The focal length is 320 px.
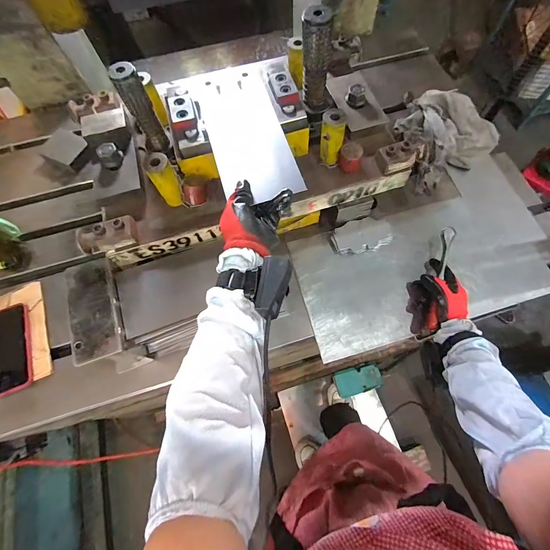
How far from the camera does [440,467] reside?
1.289 metres

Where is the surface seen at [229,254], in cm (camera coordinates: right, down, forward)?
(-5.6, -2.8, 39.6)

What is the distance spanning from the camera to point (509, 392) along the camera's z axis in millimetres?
392

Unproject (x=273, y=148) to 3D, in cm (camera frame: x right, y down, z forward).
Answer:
(-0.2, -21.0, 50.7)

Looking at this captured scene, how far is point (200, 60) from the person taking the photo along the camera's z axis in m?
1.223

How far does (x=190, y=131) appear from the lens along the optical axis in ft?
1.730

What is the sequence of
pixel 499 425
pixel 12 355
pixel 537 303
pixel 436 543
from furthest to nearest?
pixel 537 303
pixel 12 355
pixel 499 425
pixel 436 543

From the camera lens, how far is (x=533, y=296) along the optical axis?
59.5 cm

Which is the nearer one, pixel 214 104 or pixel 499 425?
pixel 499 425

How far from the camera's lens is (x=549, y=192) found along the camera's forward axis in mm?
987

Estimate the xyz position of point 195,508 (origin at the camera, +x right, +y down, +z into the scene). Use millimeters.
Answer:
(-56, 165, 238)

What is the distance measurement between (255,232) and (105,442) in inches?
60.08

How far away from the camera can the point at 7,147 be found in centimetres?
84.9

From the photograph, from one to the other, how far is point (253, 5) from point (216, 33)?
0.277 m

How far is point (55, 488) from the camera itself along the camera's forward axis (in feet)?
3.901

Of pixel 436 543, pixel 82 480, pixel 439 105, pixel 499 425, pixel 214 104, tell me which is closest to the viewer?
pixel 436 543

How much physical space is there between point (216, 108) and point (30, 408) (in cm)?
62.2

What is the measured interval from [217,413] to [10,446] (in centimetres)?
59.4

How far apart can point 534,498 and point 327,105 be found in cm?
61.9

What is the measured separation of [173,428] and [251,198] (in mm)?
313

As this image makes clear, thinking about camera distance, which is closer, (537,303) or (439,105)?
(439,105)

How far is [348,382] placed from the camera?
1268mm

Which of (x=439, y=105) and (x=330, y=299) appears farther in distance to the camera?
(x=439, y=105)
